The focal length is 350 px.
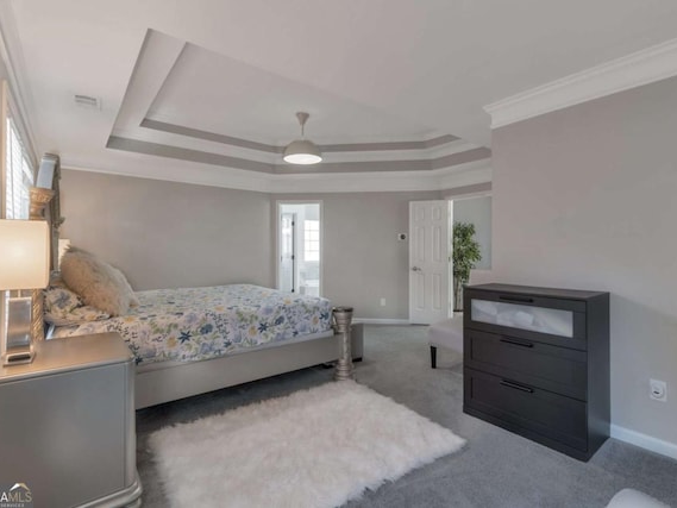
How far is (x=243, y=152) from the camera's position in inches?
205

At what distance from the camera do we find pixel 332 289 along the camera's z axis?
226 inches

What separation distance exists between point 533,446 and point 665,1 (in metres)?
2.51

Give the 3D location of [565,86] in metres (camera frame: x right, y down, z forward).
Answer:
(1.60, -1.18, 2.47)

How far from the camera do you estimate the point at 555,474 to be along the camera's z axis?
1925 millimetres

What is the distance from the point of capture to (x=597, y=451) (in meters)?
2.14

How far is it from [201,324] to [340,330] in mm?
1268

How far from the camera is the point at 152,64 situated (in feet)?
8.37

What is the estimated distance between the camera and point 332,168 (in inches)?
218

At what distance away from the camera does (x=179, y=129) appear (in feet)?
14.7

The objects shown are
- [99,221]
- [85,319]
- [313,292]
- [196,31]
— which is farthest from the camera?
[313,292]

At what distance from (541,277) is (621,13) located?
165 centimetres

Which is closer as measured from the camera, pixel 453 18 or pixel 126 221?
pixel 453 18

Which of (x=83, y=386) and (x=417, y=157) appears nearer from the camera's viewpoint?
(x=83, y=386)

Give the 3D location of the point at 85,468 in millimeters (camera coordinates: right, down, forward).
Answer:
(-1137, 960, 1569)

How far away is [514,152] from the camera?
2.82 metres

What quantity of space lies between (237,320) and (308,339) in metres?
0.70

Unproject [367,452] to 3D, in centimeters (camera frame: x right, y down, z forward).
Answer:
(17, 118, 207)

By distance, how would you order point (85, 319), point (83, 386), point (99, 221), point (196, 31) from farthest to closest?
point (99, 221), point (85, 319), point (196, 31), point (83, 386)

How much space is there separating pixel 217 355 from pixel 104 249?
2.57 meters

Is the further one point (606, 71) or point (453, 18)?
point (606, 71)

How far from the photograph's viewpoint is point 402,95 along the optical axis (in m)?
2.73

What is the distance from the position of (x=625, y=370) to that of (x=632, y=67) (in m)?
1.92
